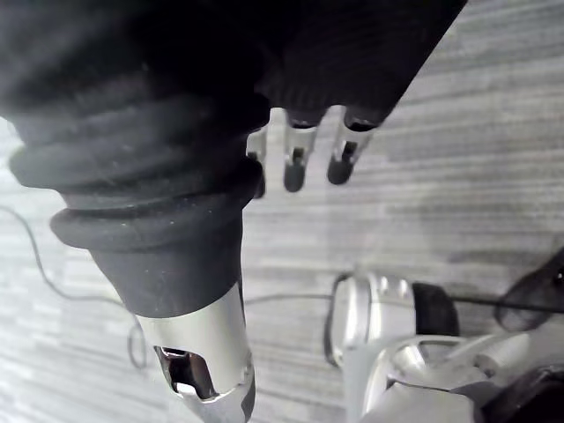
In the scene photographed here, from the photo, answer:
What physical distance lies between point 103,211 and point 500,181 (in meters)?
0.61

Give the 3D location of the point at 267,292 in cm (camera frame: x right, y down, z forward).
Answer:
(-1.7, 15.7, 59.5)

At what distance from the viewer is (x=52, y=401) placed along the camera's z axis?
799mm

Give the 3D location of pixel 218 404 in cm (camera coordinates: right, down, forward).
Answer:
(-2.8, 8.9, 13.0)

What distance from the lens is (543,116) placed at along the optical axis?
0.46m

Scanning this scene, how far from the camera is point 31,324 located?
2.830 ft

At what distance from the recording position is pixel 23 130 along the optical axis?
5.5 centimetres

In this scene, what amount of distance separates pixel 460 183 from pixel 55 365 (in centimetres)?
117.8

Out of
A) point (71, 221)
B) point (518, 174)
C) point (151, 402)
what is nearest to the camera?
point (71, 221)

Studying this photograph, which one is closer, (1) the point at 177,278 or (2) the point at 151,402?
(1) the point at 177,278

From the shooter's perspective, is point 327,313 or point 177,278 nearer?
point 177,278

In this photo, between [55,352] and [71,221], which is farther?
[55,352]

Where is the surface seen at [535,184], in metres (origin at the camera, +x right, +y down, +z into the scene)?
(0.450, -0.064, 0.455)

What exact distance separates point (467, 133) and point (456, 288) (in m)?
0.29

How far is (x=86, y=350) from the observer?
76.7 centimetres

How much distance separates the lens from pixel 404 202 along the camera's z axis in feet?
1.70

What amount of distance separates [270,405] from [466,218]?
0.54 meters

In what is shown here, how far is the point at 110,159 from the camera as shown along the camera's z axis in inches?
2.18

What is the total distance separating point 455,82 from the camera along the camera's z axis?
0.51 meters

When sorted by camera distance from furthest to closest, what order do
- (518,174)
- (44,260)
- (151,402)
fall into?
(44,260)
(151,402)
(518,174)

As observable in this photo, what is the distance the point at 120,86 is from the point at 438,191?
56.4cm

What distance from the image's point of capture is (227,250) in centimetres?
7.5

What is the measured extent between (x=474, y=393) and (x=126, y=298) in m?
0.25
